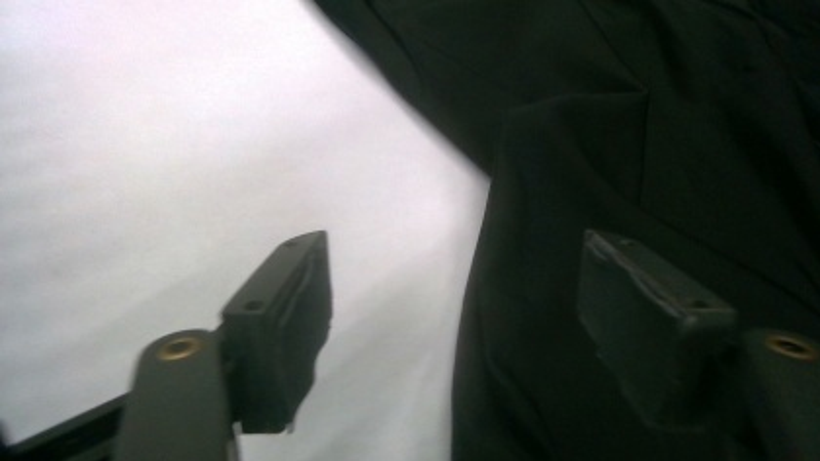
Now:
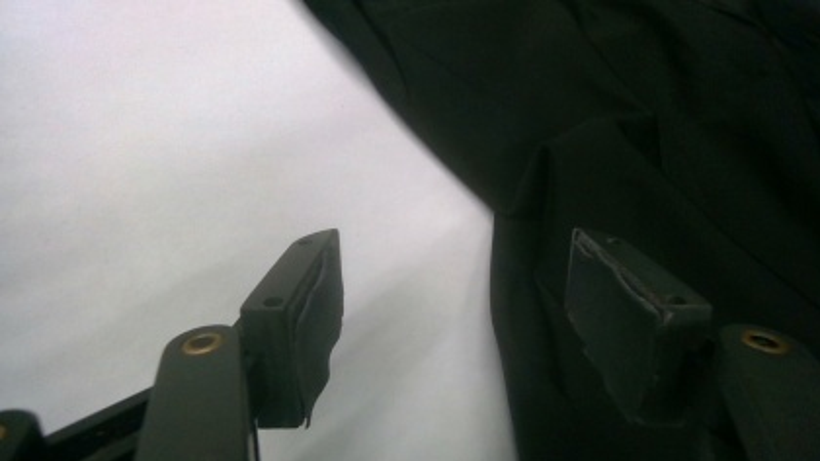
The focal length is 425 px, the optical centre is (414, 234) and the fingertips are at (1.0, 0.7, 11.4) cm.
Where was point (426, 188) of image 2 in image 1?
[432, 184]
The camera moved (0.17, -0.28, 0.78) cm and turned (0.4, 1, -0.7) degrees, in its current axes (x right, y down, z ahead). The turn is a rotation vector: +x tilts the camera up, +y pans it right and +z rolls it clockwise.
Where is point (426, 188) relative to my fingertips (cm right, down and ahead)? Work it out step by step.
Same point in image 1: (432, 184)
Lens distortion: small
Corrected for the turn = (432, 184) rotated by (-0.4, -1, 0.7) degrees = (425, 187)
Parallax in x = 425 - 426 = -1 px, too small to triangulate
Estimated depth ≈ 16.4 cm
Right of the camera = (x - centre x) × depth / focal length = (426 - 414) × 16.4 / 425 = 0.5 cm
Down from the camera = (y - centre y) × depth / focal length = (188 - 234) × 16.4 / 425 = -1.8 cm
Offset = (right, down, depth) - fingertips = (0.5, -1.8, 16.4) - (1.0, 0.7, 11.4) = (-0.5, -2.5, 5.0) cm
Would closing now pinch that exact spot? no
